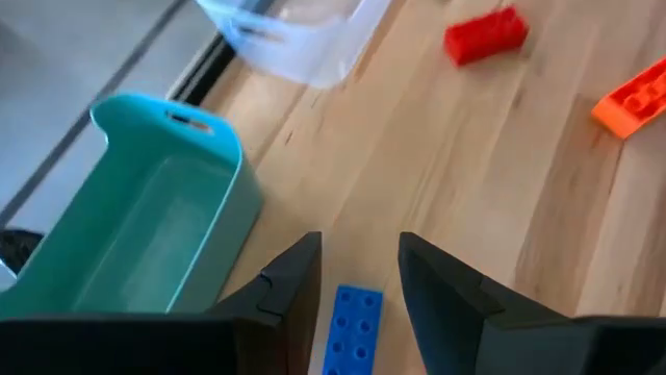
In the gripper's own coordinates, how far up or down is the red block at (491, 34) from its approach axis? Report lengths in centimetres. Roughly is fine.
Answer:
It's 8 centimetres up.
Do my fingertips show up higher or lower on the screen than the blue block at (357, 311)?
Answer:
The fingertips are higher in the image.
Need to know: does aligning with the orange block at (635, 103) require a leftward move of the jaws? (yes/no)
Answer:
No.
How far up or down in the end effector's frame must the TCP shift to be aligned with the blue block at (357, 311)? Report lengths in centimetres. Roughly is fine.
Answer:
The gripper should go 10 centimetres down.
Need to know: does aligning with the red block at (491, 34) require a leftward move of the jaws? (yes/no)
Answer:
No.
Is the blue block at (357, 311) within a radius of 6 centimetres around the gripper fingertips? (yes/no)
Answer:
No.
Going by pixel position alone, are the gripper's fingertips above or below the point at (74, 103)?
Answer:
The gripper's fingertips appear below the point at (74, 103) in the photo.
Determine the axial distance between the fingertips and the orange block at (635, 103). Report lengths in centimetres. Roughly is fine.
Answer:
It's 17 centimetres.
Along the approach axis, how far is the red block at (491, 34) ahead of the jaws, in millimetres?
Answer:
230 millimetres in the pointing direction.
